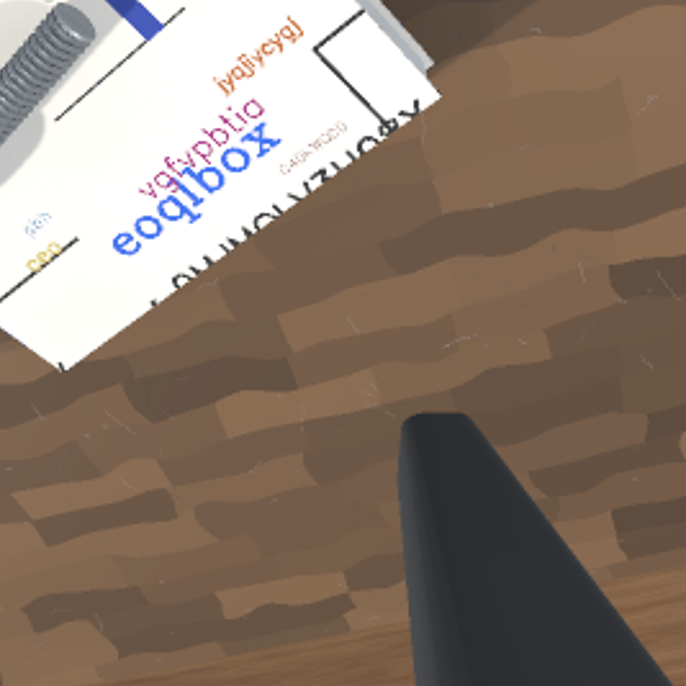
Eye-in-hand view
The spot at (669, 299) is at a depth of 290 millimetres.
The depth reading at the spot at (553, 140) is 256 millimetres.
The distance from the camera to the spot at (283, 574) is 364 millimetres.
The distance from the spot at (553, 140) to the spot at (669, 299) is 62 millimetres.
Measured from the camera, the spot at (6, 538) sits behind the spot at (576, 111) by 96 millimetres.
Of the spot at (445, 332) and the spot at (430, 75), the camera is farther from the spot at (445, 332).
